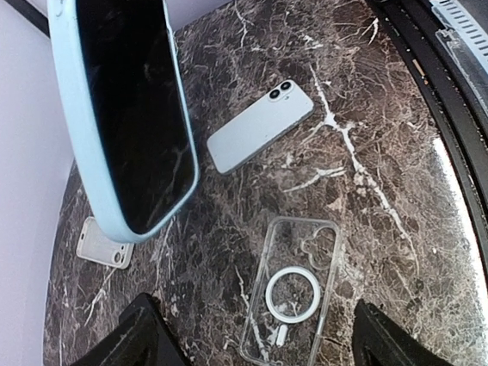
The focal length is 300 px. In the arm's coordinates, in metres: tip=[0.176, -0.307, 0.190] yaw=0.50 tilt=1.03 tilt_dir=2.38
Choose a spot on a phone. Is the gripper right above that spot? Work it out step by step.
Phone: pixel (285, 106)
Going straight down, the gripper lands at: (348, 318)
Gap right in the picture ~ -0.039 m
Gap up in the picture ~ 0.250 m
Picture right, in the arm's axes = (cos(yaw), sin(yaw)) = (cos(0.50), sin(0.50)) = (0.878, 0.479)
Picture up, in the arm's axes = (-sin(yaw), cos(yaw)) = (-0.479, 0.878)
Move = gap right * picture right + gap up * picture up = -0.039 * (0.878, 0.479) + 0.250 * (-0.479, 0.878) = (-0.154, 0.201) m
Target = tip + move = (0.176, -0.307) + (-0.154, 0.201) = (0.022, -0.106) m
Distance to move = sqrt((-0.154)**2 + 0.201**2) = 0.253 m
Lined up (within 0.02 m)? 0.253 >= 0.02, so no
